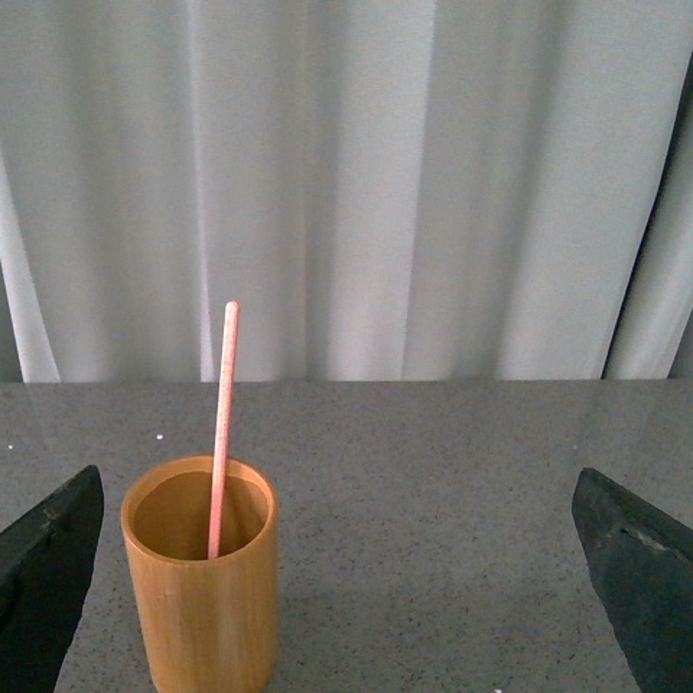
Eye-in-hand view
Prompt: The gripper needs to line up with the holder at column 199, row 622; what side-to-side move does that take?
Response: Left: 4.9 centimeters.

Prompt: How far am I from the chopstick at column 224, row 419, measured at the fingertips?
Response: ~23.0 centimeters.

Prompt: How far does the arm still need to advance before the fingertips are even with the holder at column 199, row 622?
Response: ~10.7 centimeters.

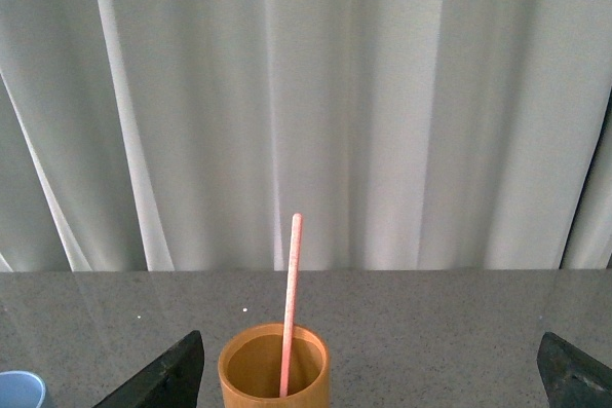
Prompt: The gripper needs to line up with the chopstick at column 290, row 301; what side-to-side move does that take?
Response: Left: 4.0 centimeters.

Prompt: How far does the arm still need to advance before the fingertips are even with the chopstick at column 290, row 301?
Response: ~18.5 centimeters.

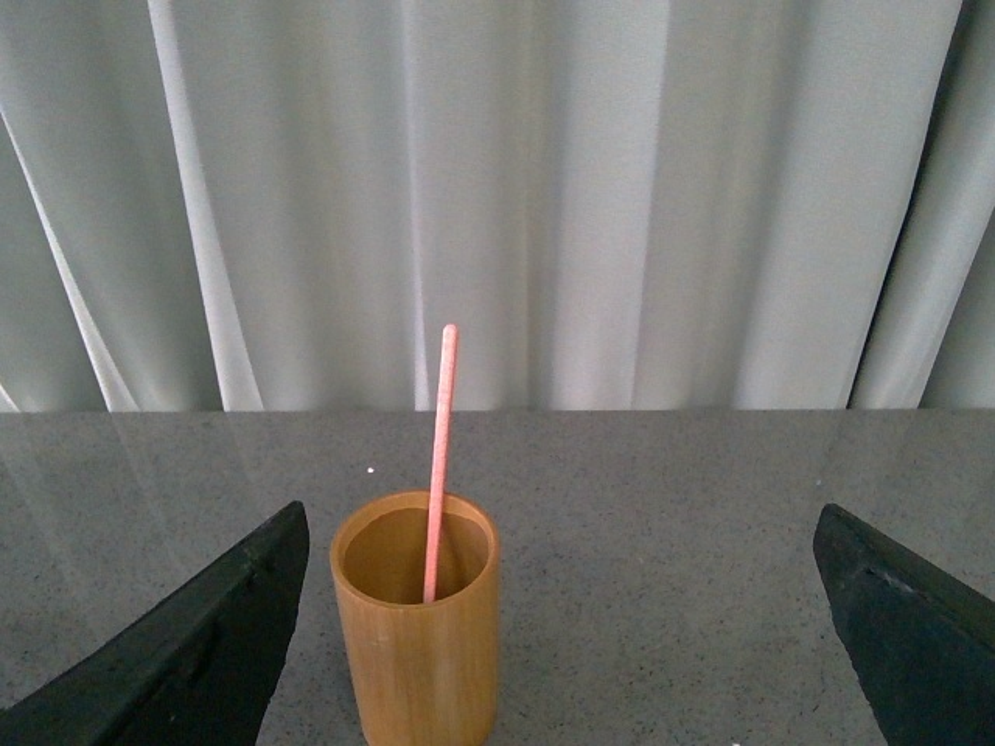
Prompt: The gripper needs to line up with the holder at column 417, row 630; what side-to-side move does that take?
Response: Left: 4.5 centimeters.

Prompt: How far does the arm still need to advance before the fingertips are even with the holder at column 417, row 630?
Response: ~10.8 centimeters.

